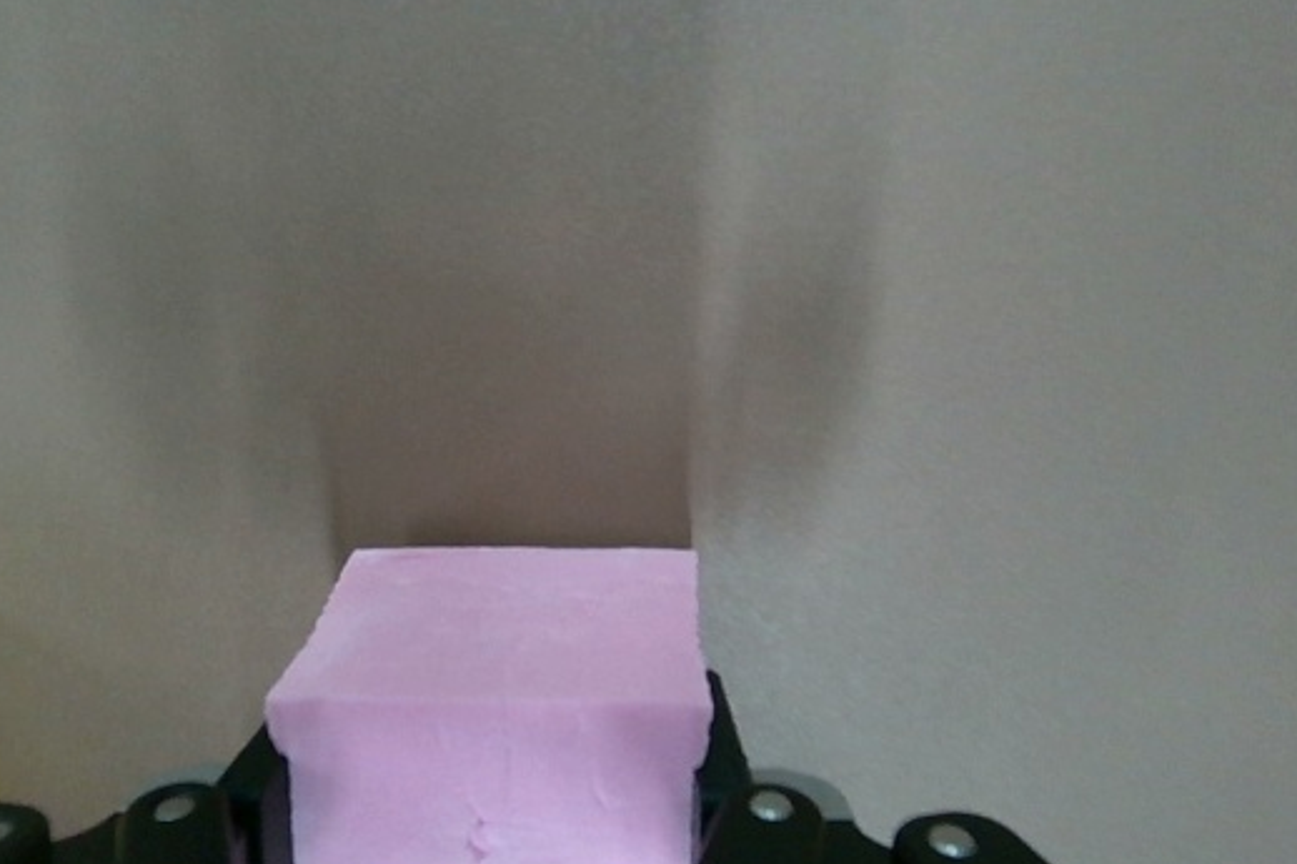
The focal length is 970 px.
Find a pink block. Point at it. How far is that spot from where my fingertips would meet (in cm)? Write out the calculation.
Where the fingertips would meet: at (507, 753), depth ≈ 16.4 cm
Pink block: at (492, 712), depth ≈ 12.6 cm
Ahead = object depth - fingertip depth = 12.6 - 16.4 = -3.8 cm
Right of the fingertips ≈ 0.0 cm
Down from the fingertips ≈ -2.0 cm
Straight-line distance = √(ahead² + right² + down²) = √((-3.8)² + 0.0² + (-2.0)²) = 4.3 cm
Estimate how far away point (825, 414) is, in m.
0.176
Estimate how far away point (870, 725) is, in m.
0.188
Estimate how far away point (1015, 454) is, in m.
0.176
